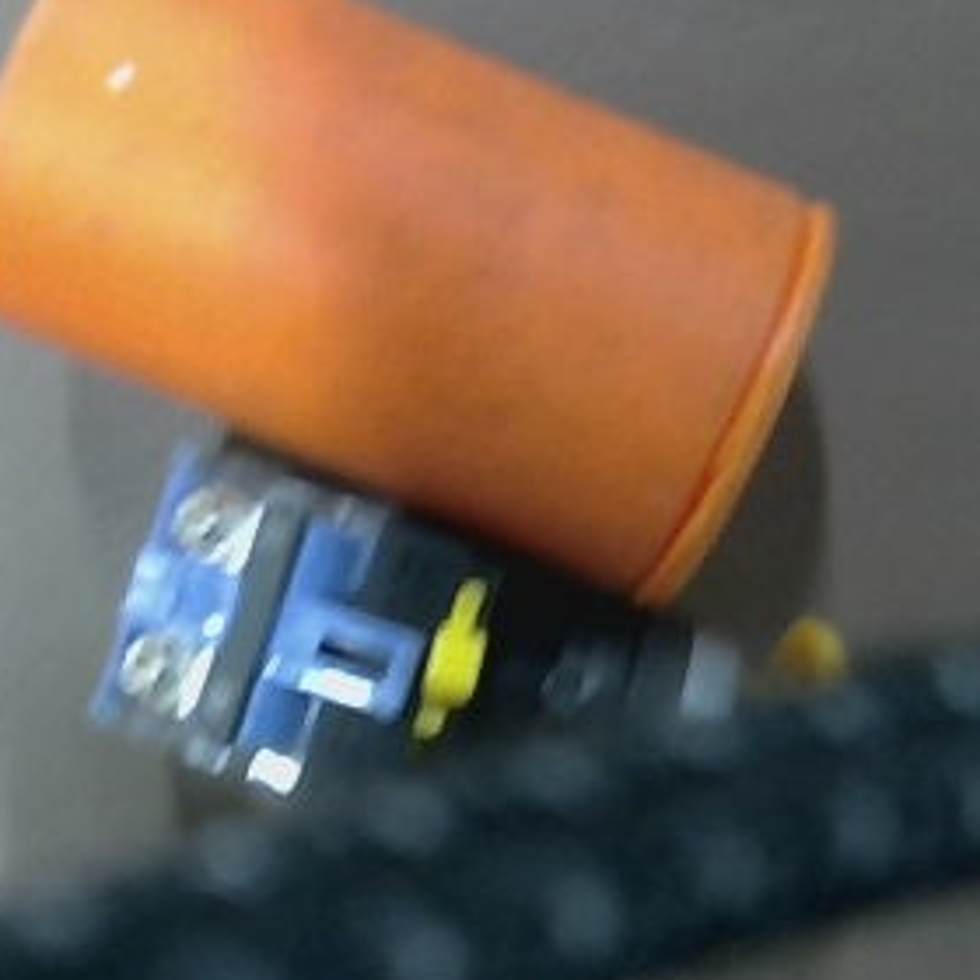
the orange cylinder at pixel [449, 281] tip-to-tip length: 8 centimeters
